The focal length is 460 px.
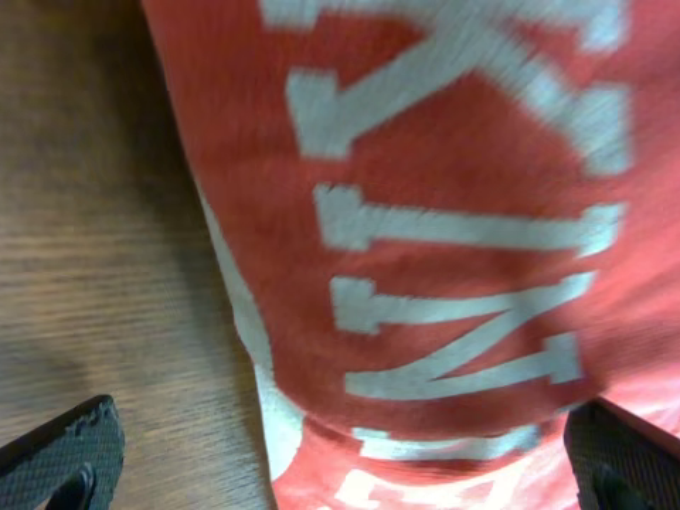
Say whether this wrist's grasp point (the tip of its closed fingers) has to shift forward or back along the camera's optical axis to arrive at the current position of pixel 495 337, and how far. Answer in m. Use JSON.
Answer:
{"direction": "back", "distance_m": 0.022}

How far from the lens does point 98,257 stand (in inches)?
3.46

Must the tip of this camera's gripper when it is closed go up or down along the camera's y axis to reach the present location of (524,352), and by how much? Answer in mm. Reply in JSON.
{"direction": "up", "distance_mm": 18}

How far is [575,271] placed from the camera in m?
0.068

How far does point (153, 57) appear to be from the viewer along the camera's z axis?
7.7 cm

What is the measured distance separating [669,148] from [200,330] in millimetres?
94

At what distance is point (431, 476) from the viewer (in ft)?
0.298

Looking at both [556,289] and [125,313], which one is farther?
[125,313]

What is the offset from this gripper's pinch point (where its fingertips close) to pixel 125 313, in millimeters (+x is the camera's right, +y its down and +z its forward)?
(-45, -22, 1)

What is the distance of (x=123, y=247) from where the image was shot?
89 millimetres

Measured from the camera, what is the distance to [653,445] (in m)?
0.069

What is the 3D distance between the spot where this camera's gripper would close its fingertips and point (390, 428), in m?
0.017

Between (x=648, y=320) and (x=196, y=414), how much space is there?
0.338ft

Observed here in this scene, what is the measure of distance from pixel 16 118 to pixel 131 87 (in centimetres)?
1.8

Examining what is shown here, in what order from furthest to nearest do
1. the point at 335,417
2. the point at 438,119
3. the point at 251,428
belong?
the point at 251,428 > the point at 335,417 > the point at 438,119

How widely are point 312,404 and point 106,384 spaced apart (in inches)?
2.01

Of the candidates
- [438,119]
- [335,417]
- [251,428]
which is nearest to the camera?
[438,119]

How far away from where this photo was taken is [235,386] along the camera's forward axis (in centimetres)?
11.9

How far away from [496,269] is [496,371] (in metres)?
0.021

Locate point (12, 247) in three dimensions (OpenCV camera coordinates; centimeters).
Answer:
(-5.7, -0.1, 8.0)

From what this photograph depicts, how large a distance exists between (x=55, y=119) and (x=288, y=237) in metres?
0.045

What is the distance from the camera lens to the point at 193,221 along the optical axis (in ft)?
0.305

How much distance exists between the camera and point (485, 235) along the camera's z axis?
2.45 inches

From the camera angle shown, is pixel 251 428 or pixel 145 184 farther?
pixel 251 428

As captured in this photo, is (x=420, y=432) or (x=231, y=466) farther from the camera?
(x=231, y=466)

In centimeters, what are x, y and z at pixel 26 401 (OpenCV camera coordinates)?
(-6.5, 3.0, 9.5)

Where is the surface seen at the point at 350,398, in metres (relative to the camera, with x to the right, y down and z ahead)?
(0.002, 0.024, 0.078)
